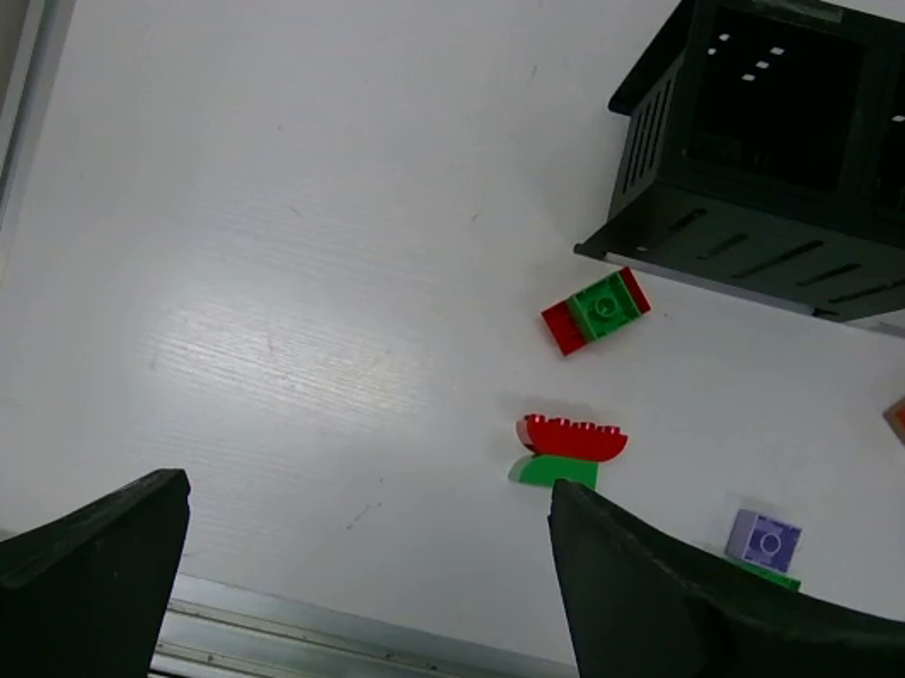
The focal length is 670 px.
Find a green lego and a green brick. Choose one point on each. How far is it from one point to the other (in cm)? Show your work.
Green lego: pixel (537, 469), depth ~ 40.8 cm
Green brick: pixel (602, 307), depth ~ 41.4 cm
Offset across the image ~ 10.8 cm
Depth offset = 41.4 - 40.8 = 0.6 cm
Total distance = sqrt(offset across the image**2 + depth offset**2) = sqrt(10.8**2 + 0.6**2) = 10.8 cm
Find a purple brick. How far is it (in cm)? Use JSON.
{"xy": [760, 540], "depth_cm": 42.0}
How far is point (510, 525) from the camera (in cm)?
43.6
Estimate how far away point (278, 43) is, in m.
0.439
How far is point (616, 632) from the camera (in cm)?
10.4
